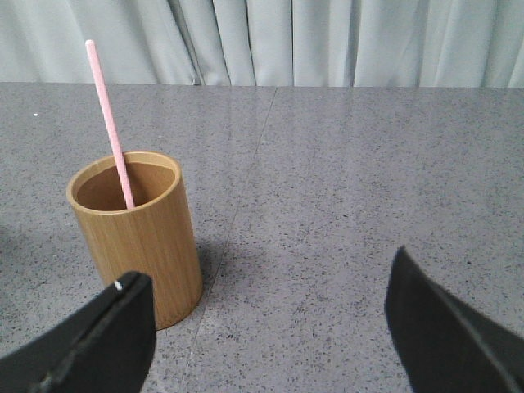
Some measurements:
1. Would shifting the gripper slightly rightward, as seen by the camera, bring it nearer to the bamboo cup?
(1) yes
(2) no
2
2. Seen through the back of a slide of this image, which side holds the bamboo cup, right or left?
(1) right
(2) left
1
